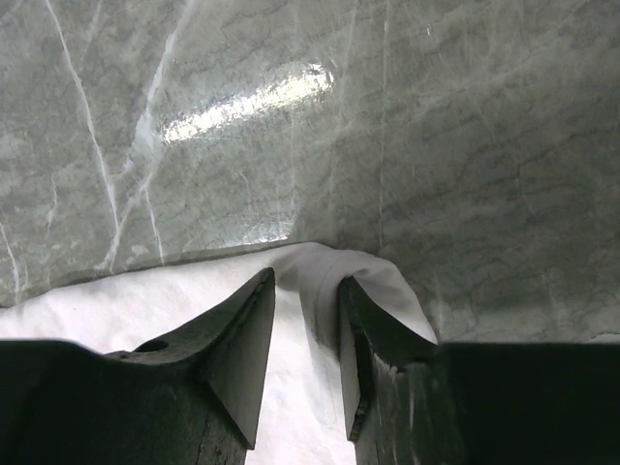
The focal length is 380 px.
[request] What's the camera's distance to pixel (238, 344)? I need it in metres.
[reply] It's roughly 0.090 m from the lens.
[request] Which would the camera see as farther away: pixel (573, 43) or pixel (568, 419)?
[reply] Pixel (573, 43) is further away.
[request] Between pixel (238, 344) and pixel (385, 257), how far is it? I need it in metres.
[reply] They're about 0.070 m apart.
